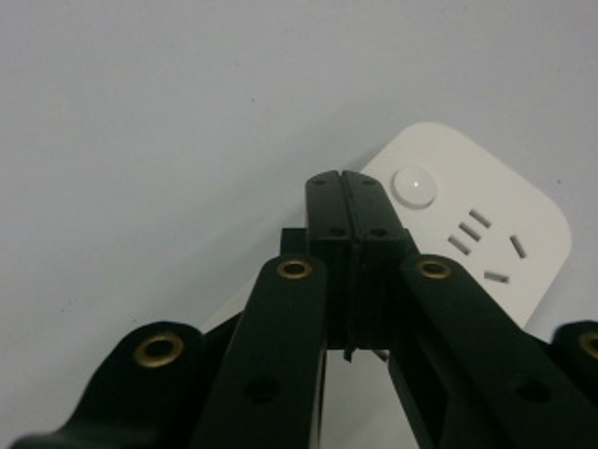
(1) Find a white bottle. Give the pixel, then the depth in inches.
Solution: This photo doesn't show any white bottle.
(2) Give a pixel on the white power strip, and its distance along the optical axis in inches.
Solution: <477, 232>, 4.9 inches
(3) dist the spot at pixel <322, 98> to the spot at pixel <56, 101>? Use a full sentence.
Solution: As the crow flies, the spot at pixel <322, 98> to the spot at pixel <56, 101> is 4.5 inches.
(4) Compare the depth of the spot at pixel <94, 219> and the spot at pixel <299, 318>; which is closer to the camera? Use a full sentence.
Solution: Between the spot at pixel <299, 318> and the spot at pixel <94, 219>, the nearer to the camera turns out to be the spot at pixel <299, 318>.
